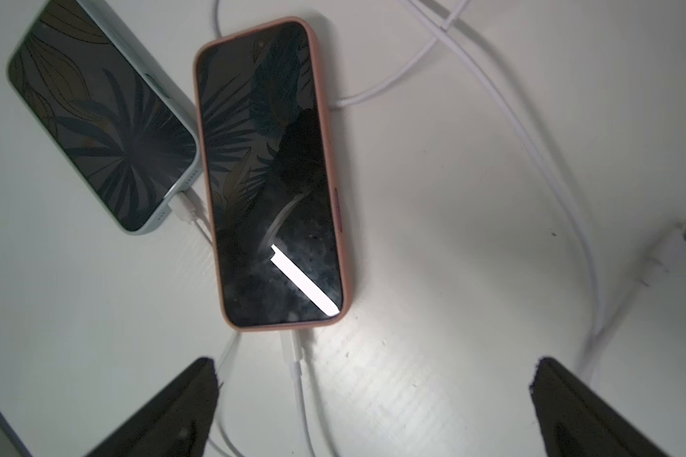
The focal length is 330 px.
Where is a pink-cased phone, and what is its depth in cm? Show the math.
Location: (267, 175)
Opposite edges: (252, 28), (291, 329)
Span in the image = √((291 - 252)² + (329 - 28)²) = 304 px
Actual span ≈ 15.1 cm
Distance = focal length × actual span / span in the image = 330 × 15.1 / 304 = 16.4 cm
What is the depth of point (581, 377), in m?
0.152
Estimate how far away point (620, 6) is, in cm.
15.4
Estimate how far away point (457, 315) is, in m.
0.165
